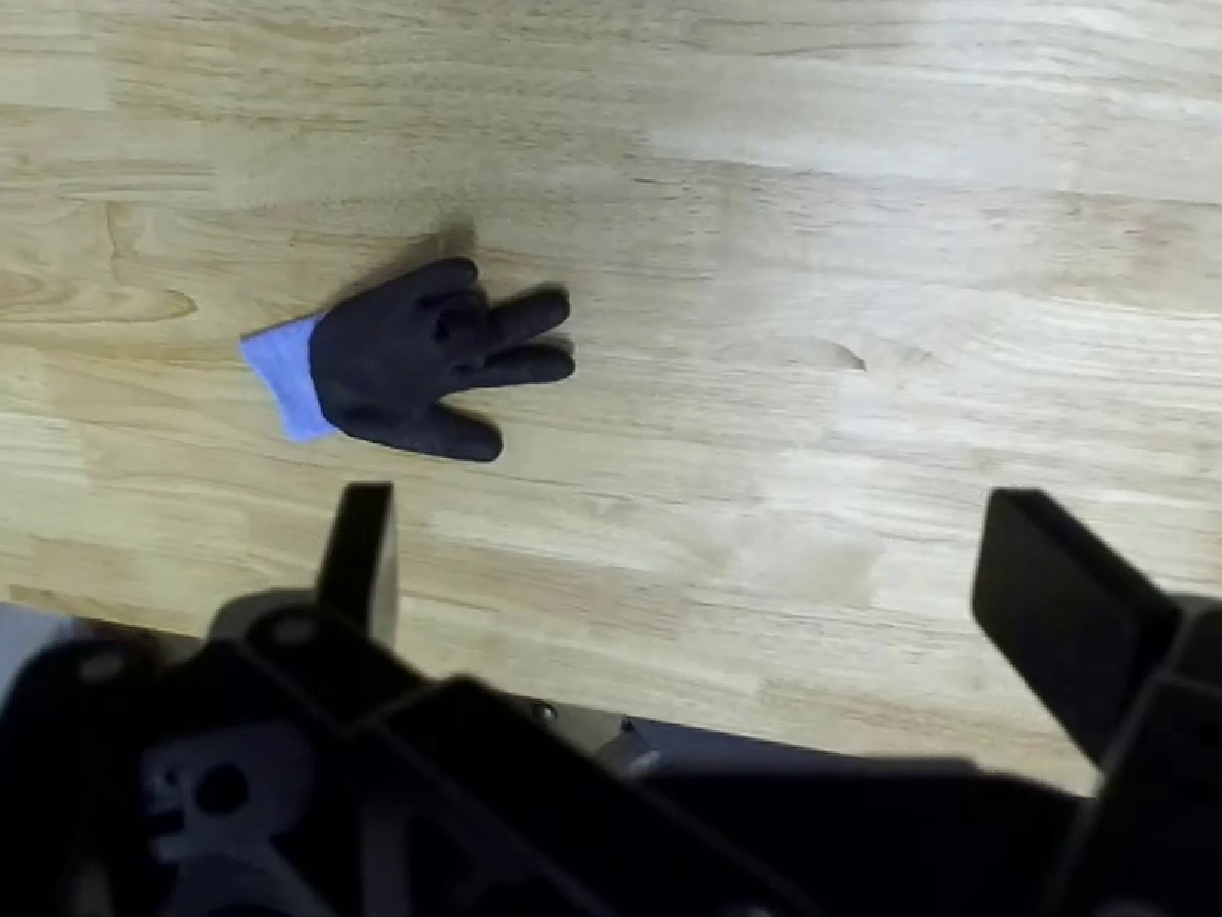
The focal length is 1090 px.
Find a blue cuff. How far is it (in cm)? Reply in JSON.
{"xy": [277, 347], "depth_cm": 62.7}
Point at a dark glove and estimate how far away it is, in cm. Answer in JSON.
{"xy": [415, 342], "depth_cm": 58.9}
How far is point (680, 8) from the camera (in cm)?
49.2
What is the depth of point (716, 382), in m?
0.58
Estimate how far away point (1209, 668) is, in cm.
10.8
